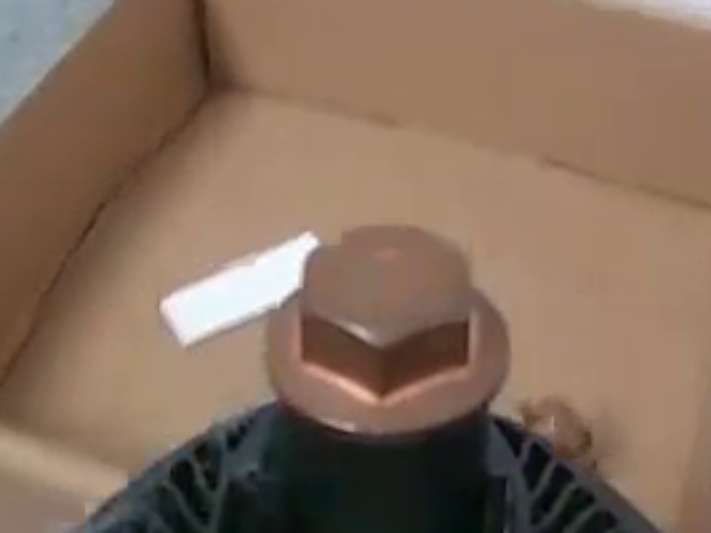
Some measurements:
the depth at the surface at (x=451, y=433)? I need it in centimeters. The depth is 10.5 centimeters.
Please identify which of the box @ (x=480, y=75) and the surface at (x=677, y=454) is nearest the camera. The surface at (x=677, y=454) is nearer the lens.
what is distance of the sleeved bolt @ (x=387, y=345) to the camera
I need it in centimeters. The depth is 9.9 centimeters.
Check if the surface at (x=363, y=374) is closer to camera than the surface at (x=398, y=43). Yes.
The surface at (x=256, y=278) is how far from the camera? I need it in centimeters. The camera is 35.9 centimeters from the surface at (x=256, y=278).
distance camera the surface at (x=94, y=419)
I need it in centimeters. About 33.0 centimeters.
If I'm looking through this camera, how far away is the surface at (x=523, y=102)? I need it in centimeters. Approximately 37.9 centimeters.
